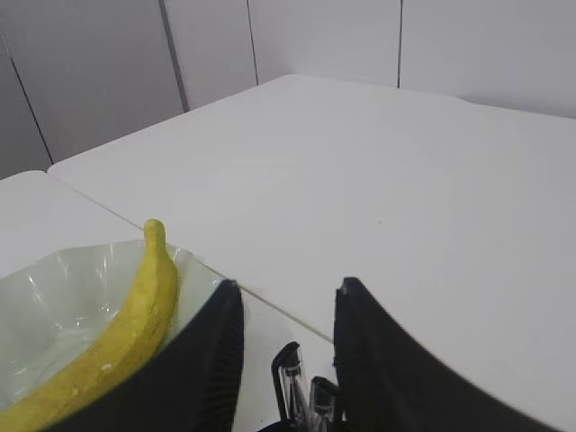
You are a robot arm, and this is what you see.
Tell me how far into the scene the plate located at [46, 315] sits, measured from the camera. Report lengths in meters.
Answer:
I'd estimate 0.375 meters.
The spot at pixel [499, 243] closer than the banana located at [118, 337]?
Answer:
No
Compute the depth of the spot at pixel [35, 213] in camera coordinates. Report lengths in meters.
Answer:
Close to 0.575 meters.
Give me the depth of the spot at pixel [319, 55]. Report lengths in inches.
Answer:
39.4 inches or so.
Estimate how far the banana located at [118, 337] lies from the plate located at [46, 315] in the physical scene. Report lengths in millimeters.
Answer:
Straight line: 89 millimeters.
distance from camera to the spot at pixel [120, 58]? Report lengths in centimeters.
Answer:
About 128.1 centimeters.
